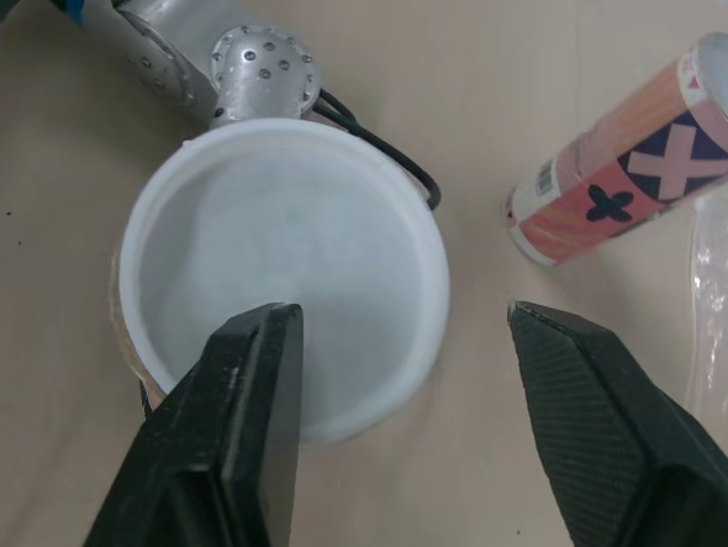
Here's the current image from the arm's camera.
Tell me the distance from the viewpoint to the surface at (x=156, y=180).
It's roughly 9.3 cm from the lens.

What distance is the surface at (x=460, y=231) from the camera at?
31.5 cm from the camera.

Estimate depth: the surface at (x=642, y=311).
It's roughly 35.0 cm from the lens.

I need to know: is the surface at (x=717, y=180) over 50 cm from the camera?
nope

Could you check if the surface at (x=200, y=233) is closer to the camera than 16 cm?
yep

